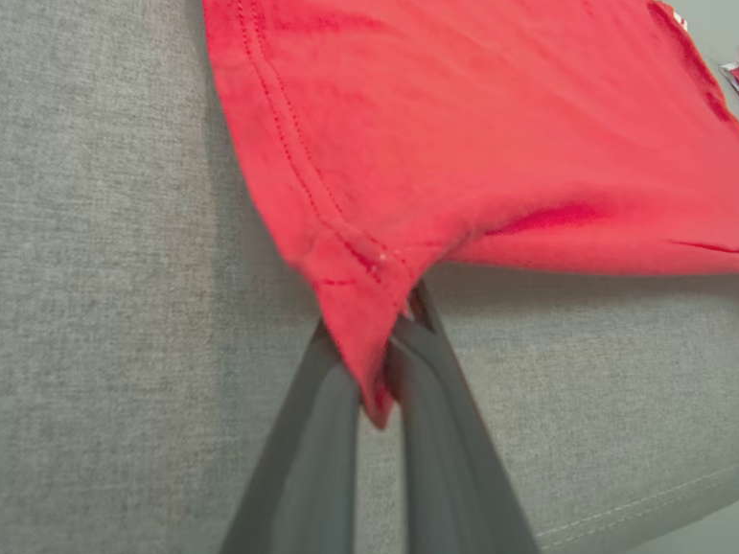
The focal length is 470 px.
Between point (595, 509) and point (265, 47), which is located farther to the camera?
point (595, 509)

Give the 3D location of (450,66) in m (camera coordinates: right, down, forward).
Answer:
(0.036, -0.093, 0.199)

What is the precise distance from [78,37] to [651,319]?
25.5 centimetres

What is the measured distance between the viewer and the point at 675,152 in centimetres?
27.7

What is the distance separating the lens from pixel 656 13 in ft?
1.259

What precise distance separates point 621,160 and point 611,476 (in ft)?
0.488

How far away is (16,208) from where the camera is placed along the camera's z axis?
0.113m

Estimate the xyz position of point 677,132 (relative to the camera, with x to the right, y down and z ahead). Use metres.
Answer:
(0.198, -0.093, 0.293)

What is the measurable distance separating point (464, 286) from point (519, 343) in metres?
0.031

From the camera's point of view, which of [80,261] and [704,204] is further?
[704,204]

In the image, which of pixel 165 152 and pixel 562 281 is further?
pixel 562 281

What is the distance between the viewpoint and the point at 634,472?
0.199 meters

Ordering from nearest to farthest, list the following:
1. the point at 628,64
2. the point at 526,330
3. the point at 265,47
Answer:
1. the point at 265,47
2. the point at 526,330
3. the point at 628,64

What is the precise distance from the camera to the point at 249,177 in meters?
0.136

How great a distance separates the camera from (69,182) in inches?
4.72

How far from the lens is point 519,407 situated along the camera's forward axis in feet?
0.570

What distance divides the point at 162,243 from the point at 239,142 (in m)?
0.038

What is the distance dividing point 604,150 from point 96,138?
22.3 cm

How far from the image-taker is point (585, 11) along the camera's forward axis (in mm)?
310

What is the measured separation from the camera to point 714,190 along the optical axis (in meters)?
0.271

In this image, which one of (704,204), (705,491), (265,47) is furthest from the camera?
(704,204)

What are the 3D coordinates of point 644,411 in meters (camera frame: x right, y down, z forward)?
(0.120, 0.059, 0.209)

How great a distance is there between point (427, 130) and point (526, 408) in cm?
11.0
